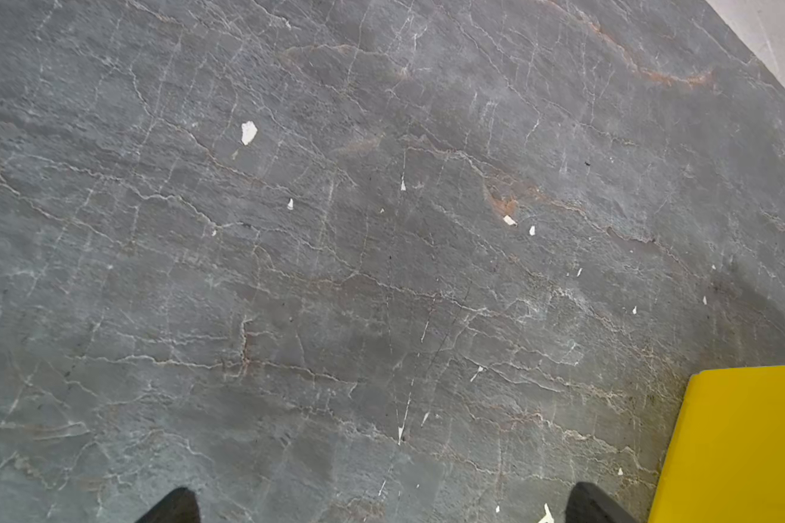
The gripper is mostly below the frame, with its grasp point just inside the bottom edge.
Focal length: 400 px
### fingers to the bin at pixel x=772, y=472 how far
approx. 17.1 centimetres

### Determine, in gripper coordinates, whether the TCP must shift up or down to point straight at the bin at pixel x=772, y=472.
down

